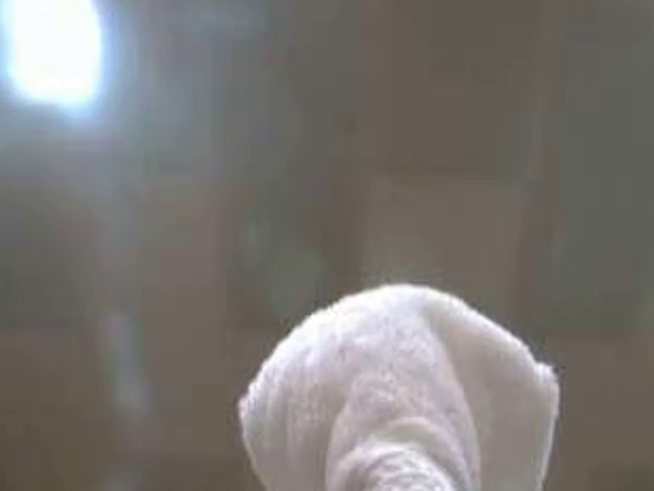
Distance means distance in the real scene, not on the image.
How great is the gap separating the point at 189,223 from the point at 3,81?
310 millimetres

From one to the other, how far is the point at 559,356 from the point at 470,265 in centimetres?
25.7

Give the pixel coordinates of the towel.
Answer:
(407, 458)

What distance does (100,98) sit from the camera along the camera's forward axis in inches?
42.61

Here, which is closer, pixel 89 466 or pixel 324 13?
pixel 324 13

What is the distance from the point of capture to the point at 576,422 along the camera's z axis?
1.363 meters

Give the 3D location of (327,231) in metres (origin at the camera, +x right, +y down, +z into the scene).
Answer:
(0.004, -0.015, 1.174)

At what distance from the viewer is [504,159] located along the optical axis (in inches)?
43.68

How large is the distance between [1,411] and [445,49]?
39.18 inches

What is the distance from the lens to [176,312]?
1.254 meters

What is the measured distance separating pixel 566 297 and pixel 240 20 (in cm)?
66.9

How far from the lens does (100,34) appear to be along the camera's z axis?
1040mm

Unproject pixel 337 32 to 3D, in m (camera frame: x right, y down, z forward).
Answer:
(0.019, -0.228, 1.030)

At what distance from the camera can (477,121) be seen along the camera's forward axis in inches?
42.60

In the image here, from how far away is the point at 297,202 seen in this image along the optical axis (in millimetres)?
1151

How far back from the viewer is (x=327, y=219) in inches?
45.78
